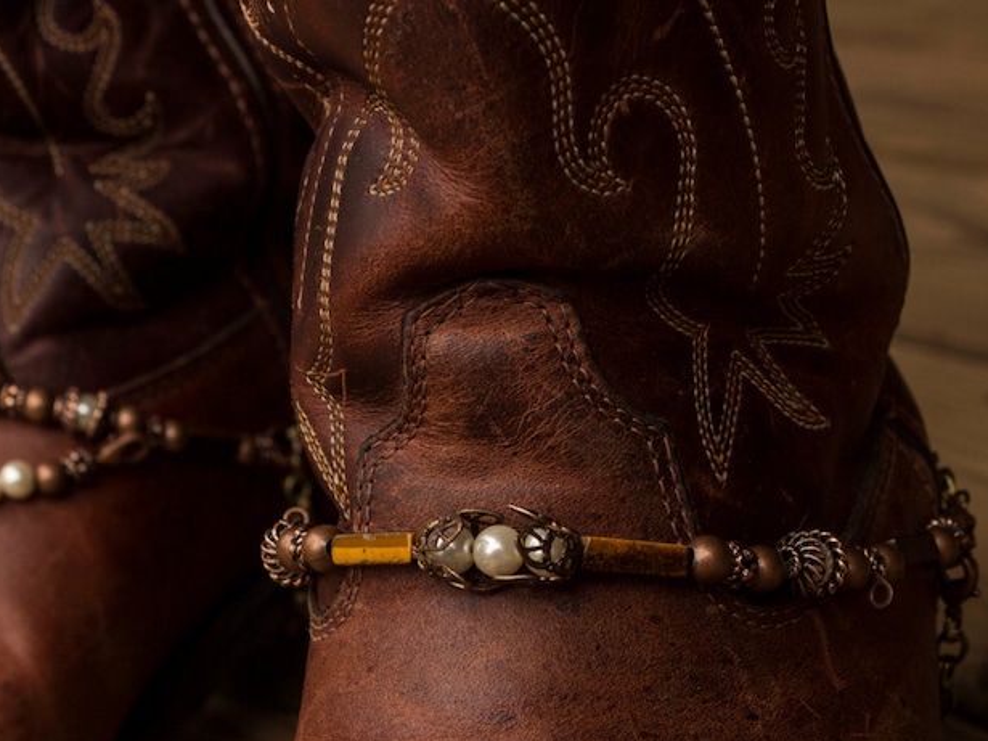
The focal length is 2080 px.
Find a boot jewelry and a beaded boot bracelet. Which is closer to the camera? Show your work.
Boot jewelry: at (15, 405), depth ≈ 42.4 cm
Beaded boot bracelet: at (574, 555), depth ≈ 31.3 cm
Comparison: 31.3 < 42.4
Closer: beaded boot bracelet
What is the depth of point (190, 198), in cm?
42.2
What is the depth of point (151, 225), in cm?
42.2
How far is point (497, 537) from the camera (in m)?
0.313
